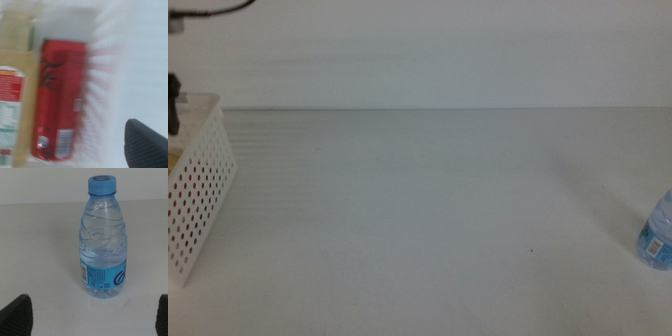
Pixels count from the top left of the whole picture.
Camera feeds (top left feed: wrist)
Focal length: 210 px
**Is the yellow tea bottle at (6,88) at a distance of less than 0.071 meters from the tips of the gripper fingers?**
No.

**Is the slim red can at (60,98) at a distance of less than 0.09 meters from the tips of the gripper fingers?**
No.

